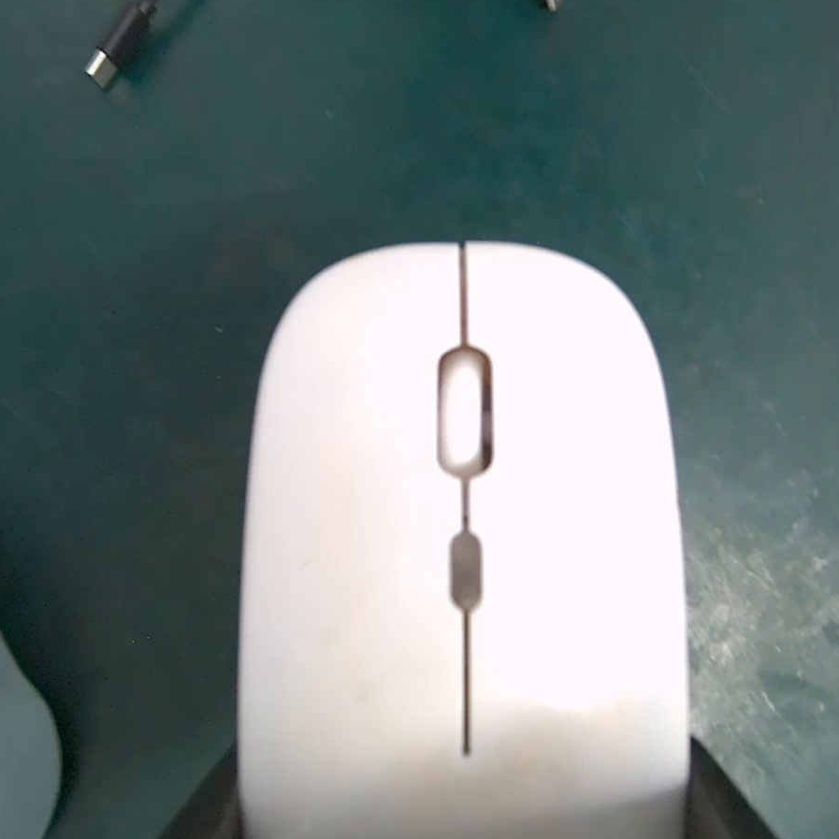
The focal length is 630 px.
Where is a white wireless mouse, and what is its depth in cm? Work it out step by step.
Position in the image: (466, 620)
Opposite edges: (241, 619), (685, 619)
Size in the image = 685 - 241 = 444 px
Actual size: about 5.6 cm
Depth = focal length * actual size / size in the image = 630 * 5.6 / 444 = 7.9 cm
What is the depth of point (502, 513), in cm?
7.9
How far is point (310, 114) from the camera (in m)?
0.191
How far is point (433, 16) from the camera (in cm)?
19.9
